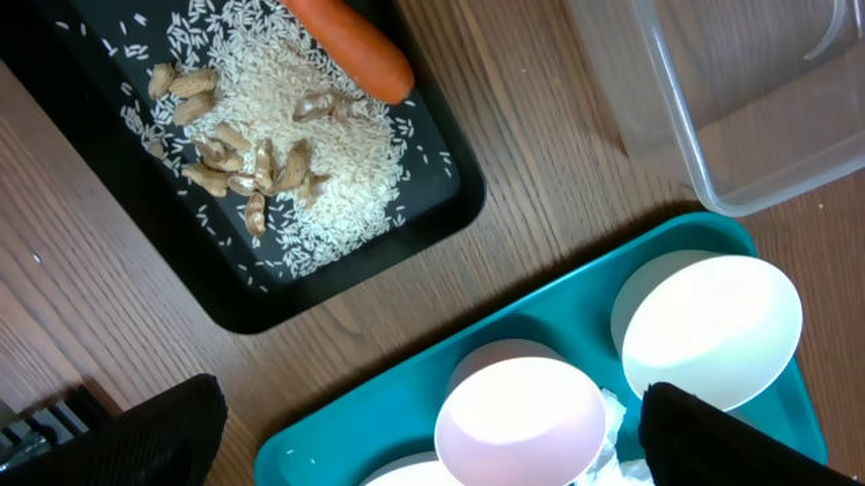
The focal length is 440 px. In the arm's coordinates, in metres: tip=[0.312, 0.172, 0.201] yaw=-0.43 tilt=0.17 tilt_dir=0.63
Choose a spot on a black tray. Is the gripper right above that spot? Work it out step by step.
Black tray: pixel (446, 189)
Where the gripper would land: (407, 199)
Gap right in the image ~ 0.025 m
Gap up in the image ~ 0.007 m
Image right, in the arm's axes = (cos(yaw), sin(yaw)) = (cos(-0.43), sin(-0.43)) = (0.909, -0.417)
Image up, in the arm's axes = (-sin(yaw), cos(yaw)) = (0.417, 0.909)
Move = gap right * image right + gap up * image up = 0.025 * (0.909, -0.417) + 0.007 * (0.417, 0.909) = (0.026, -0.004) m
New position = tip + move = (0.312, 0.172) + (0.026, -0.004) = (0.338, 0.168) m
Length of the move = sqrt(0.026**2 + (-0.004)**2) = 0.026 m
Lined up (within 0.02 m)? 0.026 >= 0.02, so no
